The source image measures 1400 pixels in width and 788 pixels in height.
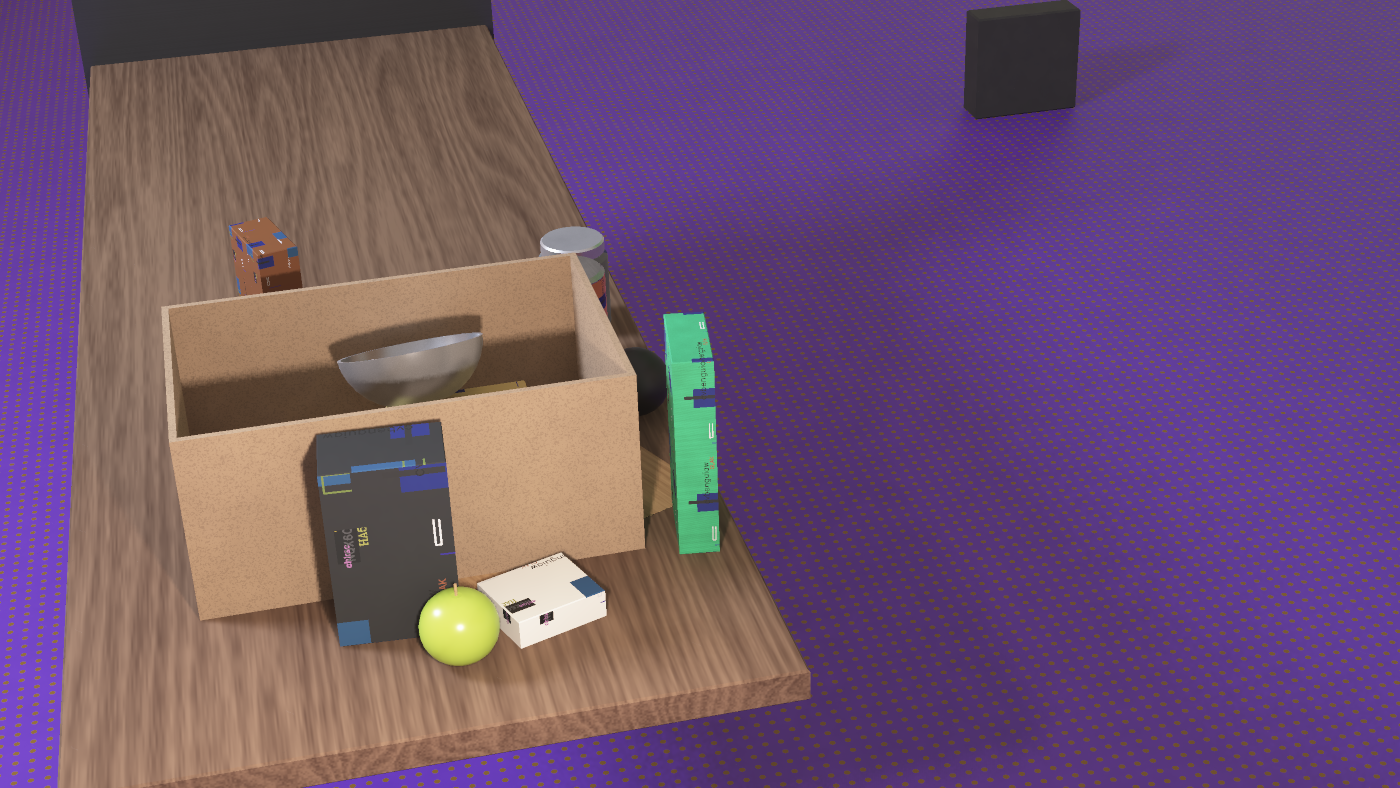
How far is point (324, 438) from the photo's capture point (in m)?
1.66

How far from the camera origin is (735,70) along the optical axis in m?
5.04

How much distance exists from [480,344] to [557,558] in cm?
22.1

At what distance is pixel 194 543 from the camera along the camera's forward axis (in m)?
1.69

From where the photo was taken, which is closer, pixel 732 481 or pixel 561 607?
pixel 561 607

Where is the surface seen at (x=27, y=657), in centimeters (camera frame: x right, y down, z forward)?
(-95.4, 37.4, 293.7)

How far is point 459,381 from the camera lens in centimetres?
182.7

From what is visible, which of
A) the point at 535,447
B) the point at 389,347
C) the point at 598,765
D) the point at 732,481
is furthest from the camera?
the point at 732,481

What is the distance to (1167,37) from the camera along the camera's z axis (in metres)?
5.16

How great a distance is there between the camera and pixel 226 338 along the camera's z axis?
6.187 feet

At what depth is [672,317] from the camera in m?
1.77

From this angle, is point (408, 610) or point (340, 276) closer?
point (408, 610)

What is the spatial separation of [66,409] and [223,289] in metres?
1.43

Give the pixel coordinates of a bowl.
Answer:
(414,369)

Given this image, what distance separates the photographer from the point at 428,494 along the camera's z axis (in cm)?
162.8

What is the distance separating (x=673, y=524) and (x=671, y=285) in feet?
7.08

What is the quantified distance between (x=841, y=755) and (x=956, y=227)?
1.72 meters

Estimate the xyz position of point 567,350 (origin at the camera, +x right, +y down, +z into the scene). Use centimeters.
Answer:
(-12.7, -4.2, 197.8)
